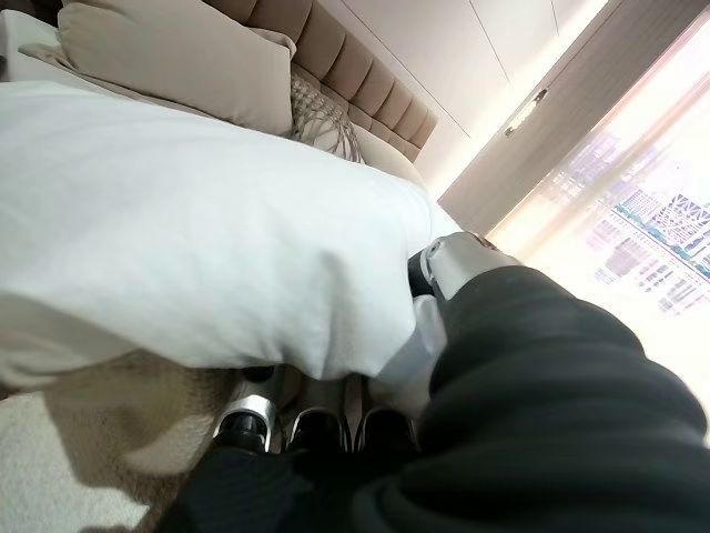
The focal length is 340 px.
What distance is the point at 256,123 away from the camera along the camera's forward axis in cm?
96.4

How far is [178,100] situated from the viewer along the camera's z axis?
795 millimetres

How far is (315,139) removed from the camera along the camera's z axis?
42.53 inches

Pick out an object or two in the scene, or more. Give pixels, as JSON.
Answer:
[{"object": "padded headboard", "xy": [355, 78]}]
